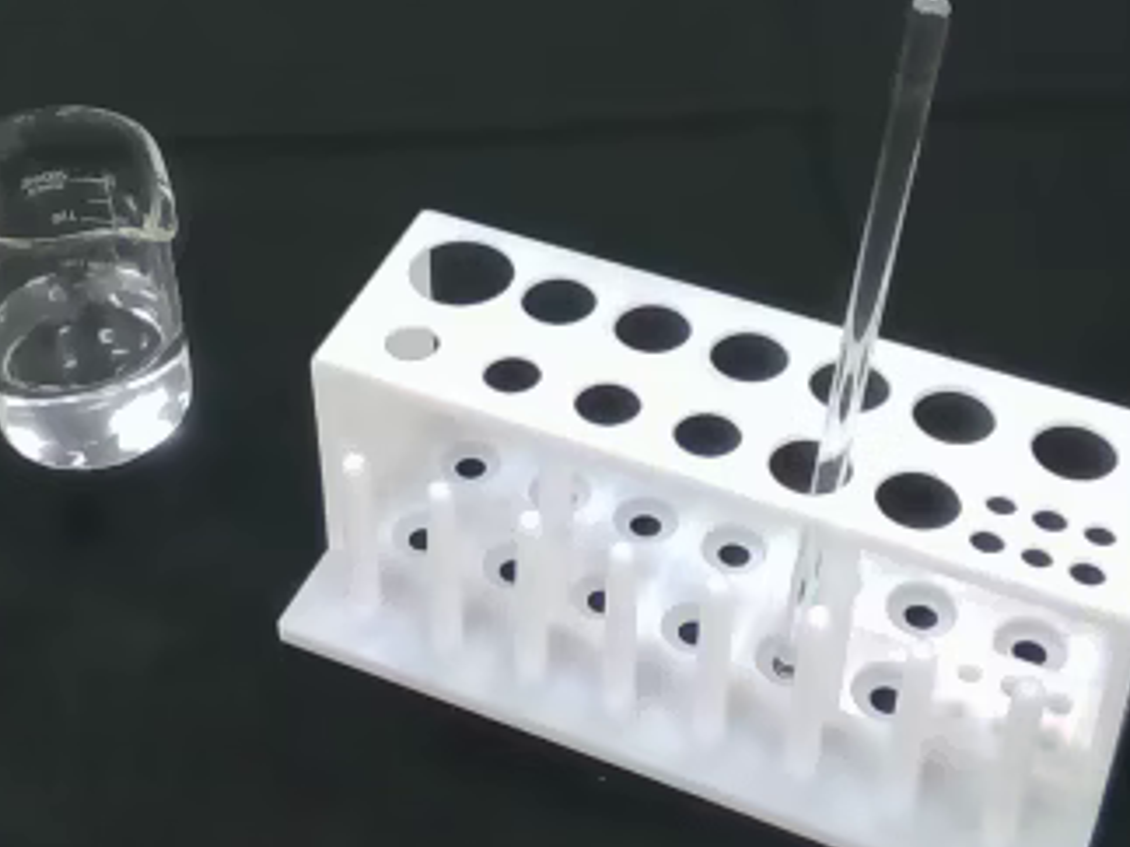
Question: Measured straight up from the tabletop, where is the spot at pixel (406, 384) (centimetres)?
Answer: 8.9 centimetres.

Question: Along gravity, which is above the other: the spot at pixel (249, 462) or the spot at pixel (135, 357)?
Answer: The spot at pixel (135, 357).

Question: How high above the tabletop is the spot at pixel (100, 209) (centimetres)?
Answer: 6.4 centimetres.

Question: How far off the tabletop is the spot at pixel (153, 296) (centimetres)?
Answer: 6.1 centimetres.

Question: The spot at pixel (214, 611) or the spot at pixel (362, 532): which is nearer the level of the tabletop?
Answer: The spot at pixel (214, 611).

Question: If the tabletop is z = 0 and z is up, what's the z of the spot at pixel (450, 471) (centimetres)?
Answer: 5.9 centimetres.

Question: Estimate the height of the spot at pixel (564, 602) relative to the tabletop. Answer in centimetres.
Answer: 3.3 centimetres.

